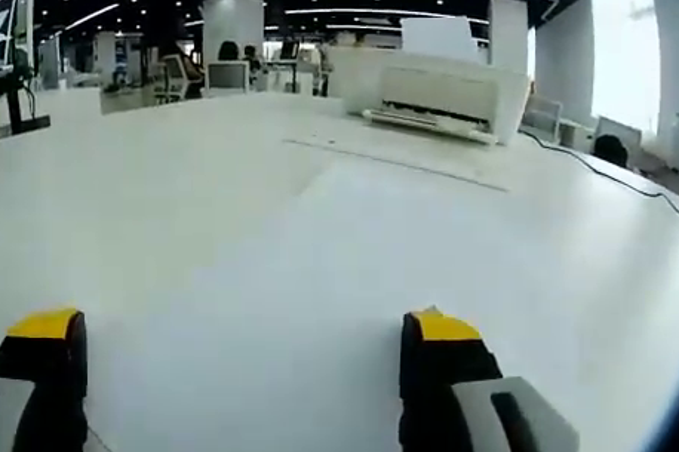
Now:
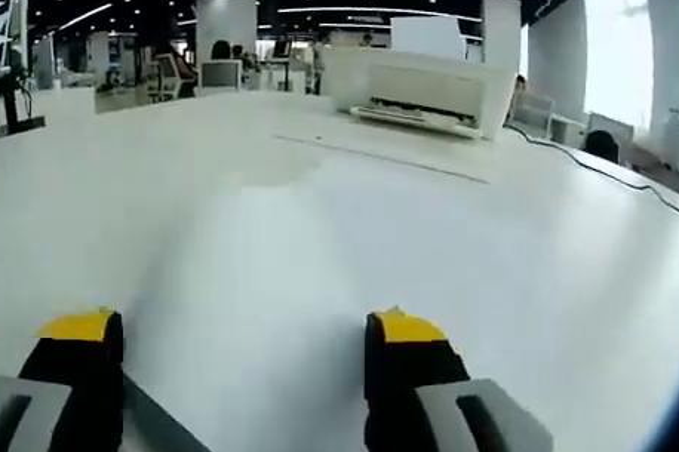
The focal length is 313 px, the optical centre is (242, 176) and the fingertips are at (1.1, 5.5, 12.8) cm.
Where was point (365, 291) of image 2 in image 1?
[384, 296]
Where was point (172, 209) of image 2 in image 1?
[178, 214]
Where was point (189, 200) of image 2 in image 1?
[195, 205]
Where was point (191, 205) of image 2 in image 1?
[199, 210]
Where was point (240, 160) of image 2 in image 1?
[249, 166]
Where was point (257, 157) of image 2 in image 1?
[267, 163]
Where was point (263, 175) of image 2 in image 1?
[273, 180]
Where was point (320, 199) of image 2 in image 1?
[333, 204]
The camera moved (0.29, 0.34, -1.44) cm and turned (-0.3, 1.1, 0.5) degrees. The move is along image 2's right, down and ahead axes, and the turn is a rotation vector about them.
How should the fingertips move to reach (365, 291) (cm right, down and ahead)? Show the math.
Same point in image 1: (384, 296)
Lens distortion: too large to triangulate
Depth ≈ 13.8 cm
Right of the camera ≈ 6.0 cm
Down from the camera ≈ 5.7 cm
From the fingertips = (right, down, depth) - fingertips = (6.0, 5.7, 13.8) - (1.1, 5.5, 12.8) = (4.9, 0.2, 1.0) cm
Is that point where the fingertips would close? maybe
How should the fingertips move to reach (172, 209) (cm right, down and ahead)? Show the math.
Same point in image 1: (178, 214)
Lens distortion: small
Corrected for the turn = (178, 214) rotated by (0.3, -1.1, -0.5) degrees = (172, 213)
Disparity in y = 213 - 209 = 4 px, too small to triangulate
Depth ≈ 22.4 cm
Right of the camera = (x - centre x) · depth / focal length = (172 - 242) · 22.4 / 313 = -5.0 cm
Down from the camera = (y - centre y) · depth / focal length = (209 - 176) · 22.4 / 313 = 2.4 cm
From the fingertips = (right, down, depth) - fingertips = (-5.0, 2.4, 22.4) - (1.1, 5.5, 12.8) = (-6.1, -3.1, 9.6) cm
Is that point where the fingertips would close? no
